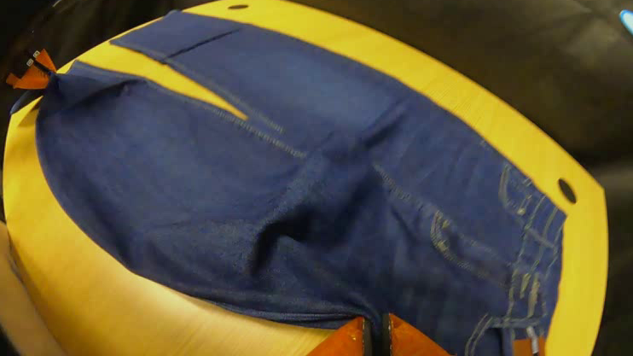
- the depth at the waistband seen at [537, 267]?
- 18.9cm
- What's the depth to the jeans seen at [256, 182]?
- 21.7cm
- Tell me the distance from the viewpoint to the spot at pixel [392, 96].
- 30.2cm
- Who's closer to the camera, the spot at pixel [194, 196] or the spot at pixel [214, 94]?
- the spot at pixel [194, 196]
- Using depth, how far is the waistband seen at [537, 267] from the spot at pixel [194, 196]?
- 32.5cm
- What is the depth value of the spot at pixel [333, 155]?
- 23.3cm
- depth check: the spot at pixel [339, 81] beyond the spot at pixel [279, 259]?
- yes
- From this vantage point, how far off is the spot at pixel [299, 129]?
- 25.6cm
